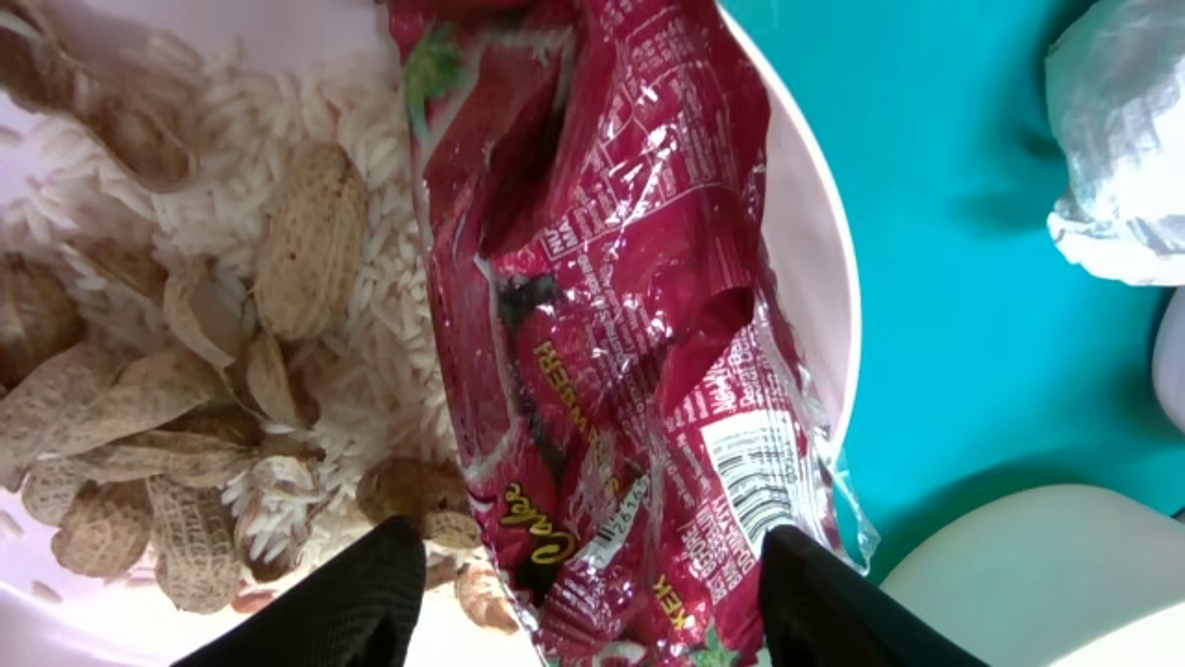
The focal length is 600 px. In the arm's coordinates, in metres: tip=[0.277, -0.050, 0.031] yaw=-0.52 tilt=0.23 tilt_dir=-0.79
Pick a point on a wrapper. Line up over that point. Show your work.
Wrapper: pixel (1117, 56)
Spot straight below the gripper: (588, 548)
Offset right in the picture ≈ 0.091 m
Offset up in the picture ≈ 0.068 m
Picture right, in the arm's axes = (cos(yaw), sin(yaw)) = (cos(-0.52), sin(-0.52)) = (0.868, -0.497)
Picture up, in the arm's axes = (-sin(yaw), cos(yaw)) = (0.497, 0.868)
Move = offset right * picture right + offset up * picture up = 0.091 * (0.868, -0.497) + 0.068 * (0.497, 0.868) = (0.113, 0.014) m
Target = tip + move = (0.277, -0.050) + (0.113, 0.014) = (0.390, -0.036) m
Distance to move = sqrt(0.113^2 + 0.014^2) = 0.114 m
Lined up to begin with (within 0.02 m)? 0.114 >= 0.02, so no
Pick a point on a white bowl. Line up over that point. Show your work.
White bowl: pixel (293, 34)
Spot straight below the gripper: (588, 548)
Offset right in the picture ≈ -0.034 m
Offset up in the picture ≈ 0.072 m
Picture right, in the arm's axes = (cos(yaw), sin(yaw)) = (cos(-0.52), sin(-0.52)) = (0.868, -0.497)
Picture up, in the arm's axes = (-sin(yaw), cos(yaw)) = (0.497, 0.868)
Move = offset right * picture right + offset up * picture up = -0.034 * (0.868, -0.497) + 0.072 * (0.497, 0.868) = (0.006, 0.079) m
Target = tip + move = (0.277, -0.050) + (0.006, 0.079) = (0.283, 0.029) m
Distance to move = sqrt(0.006^2 + 0.079^2) = 0.079 m
Lined up to begin with (within 0.02 m)? 0.079 >= 0.02, so no
